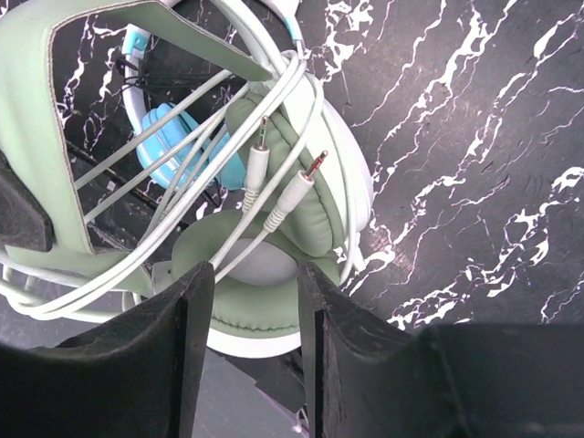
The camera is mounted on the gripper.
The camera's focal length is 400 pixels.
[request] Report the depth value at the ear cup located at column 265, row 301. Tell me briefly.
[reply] Somewhere near 208 millimetres.
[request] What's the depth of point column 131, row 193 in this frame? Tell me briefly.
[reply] 450 millimetres.
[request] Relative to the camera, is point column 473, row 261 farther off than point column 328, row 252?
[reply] yes
